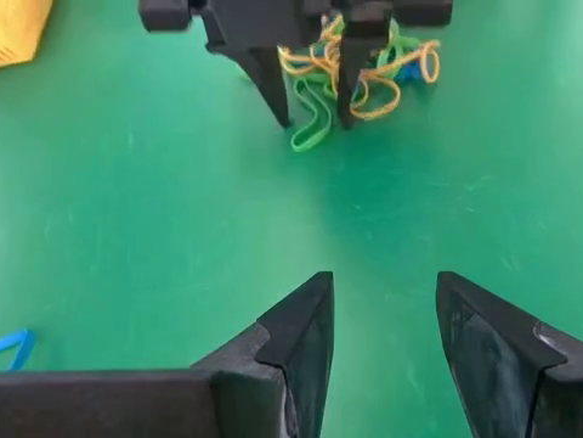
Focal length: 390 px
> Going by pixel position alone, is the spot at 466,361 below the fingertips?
Yes.
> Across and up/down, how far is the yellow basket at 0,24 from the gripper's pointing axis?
Go 12.5 inches left and 4.0 inches up.
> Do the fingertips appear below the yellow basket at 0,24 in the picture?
Yes.
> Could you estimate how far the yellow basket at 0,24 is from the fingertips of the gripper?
About 17.2 inches straight-line.
